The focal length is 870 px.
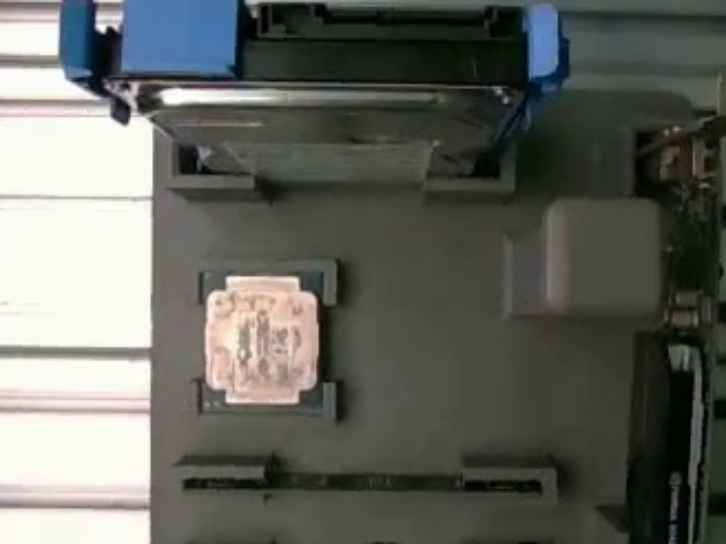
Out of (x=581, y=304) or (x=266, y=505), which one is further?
(x=266, y=505)

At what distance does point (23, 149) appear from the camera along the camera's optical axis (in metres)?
0.365

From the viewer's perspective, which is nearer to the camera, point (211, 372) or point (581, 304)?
point (581, 304)

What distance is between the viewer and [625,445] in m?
0.342

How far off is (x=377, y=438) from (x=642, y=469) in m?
0.106

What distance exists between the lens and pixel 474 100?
21.1 cm

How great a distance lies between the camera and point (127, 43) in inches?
7.98

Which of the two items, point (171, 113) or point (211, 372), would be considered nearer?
point (171, 113)

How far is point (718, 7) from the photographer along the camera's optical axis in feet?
1.165

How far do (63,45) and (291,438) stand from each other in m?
0.194

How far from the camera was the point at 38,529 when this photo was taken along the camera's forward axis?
14.19 inches

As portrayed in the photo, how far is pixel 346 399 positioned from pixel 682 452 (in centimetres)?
13.3

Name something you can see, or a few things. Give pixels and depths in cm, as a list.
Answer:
- square silver processor (262, 343): 33.7 cm
- hard drive (315, 98): 20.8 cm
- upright expansion card (673, 452): 27.3 cm

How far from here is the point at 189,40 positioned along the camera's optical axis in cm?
20.2

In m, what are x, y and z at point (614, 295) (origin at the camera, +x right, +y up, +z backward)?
(0.062, -0.006, -0.211)

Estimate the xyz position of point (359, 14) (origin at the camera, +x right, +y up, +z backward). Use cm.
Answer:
(-0.1, 6.0, -20.6)

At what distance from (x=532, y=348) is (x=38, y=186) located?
21.1cm

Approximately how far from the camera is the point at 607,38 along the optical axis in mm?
357
